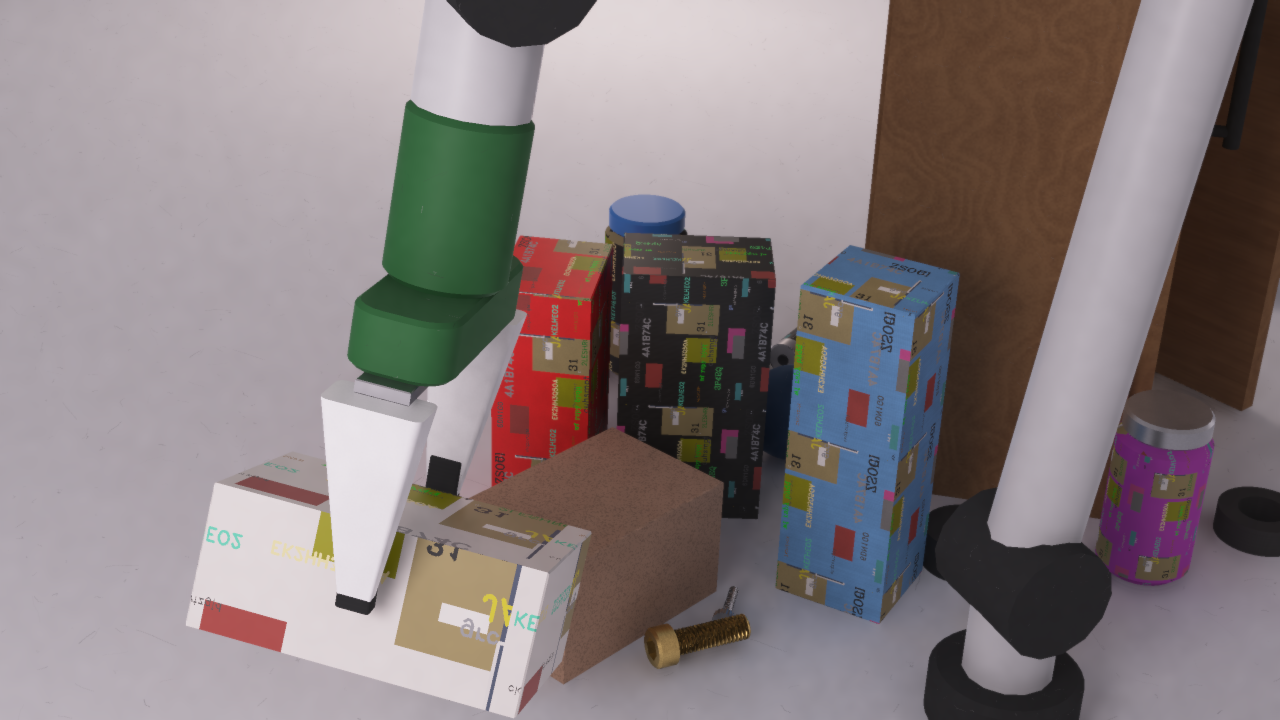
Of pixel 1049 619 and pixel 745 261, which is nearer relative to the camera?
pixel 1049 619

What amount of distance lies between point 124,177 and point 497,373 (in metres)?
0.963

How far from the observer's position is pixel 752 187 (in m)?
1.774

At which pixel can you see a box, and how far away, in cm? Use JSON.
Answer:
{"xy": [699, 354], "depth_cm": 120.3}

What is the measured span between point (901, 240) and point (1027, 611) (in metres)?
0.306

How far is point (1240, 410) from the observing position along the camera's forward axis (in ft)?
4.640

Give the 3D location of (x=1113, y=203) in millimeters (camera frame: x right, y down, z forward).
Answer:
(234, -77, 931)

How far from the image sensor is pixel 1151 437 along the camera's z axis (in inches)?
45.63

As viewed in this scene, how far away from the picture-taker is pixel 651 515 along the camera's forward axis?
1110 millimetres

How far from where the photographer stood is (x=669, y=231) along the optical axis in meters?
1.372

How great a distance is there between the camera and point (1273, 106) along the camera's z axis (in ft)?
4.334

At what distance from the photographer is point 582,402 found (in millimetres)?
1205

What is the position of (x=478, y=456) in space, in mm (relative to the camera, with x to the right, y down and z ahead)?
(-113, 67, 1321)

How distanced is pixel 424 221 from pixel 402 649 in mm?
186

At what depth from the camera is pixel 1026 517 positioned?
100.0 cm

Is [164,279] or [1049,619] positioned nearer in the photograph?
[1049,619]

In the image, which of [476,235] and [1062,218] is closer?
[476,235]

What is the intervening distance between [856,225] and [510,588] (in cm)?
95.8
